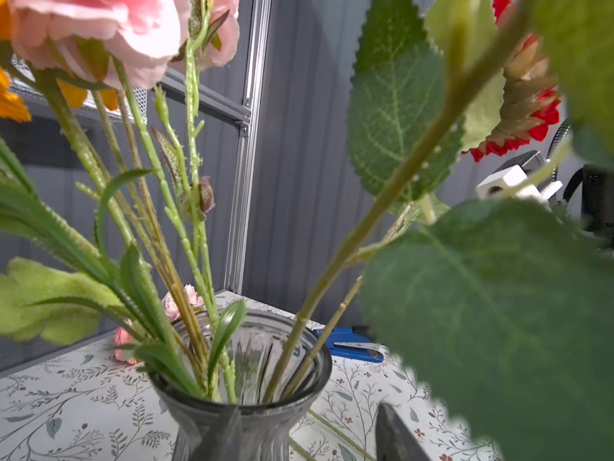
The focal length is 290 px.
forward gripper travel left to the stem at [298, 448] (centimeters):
16
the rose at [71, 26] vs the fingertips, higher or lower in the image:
higher
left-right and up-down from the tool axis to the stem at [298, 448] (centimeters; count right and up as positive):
(-1, -28)
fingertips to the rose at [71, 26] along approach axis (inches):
2
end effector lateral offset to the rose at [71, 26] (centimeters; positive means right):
-8
